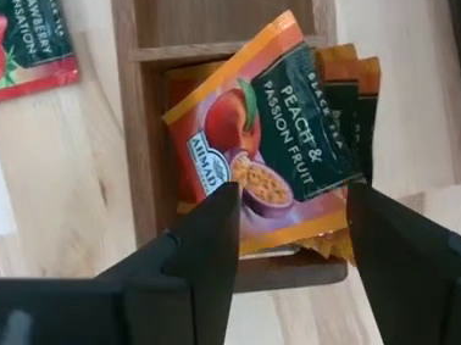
1. Suppose a robot drags the long wooden tray @ x=127, y=89 a little to the right. Relative to the image, is that toward the centre or away from the centre?
Toward the centre
2. Suppose the image is cut in two down the middle and only the right piece is saved. Is the part of the long wooden tray @ x=127, y=89 in the saved piece?
No
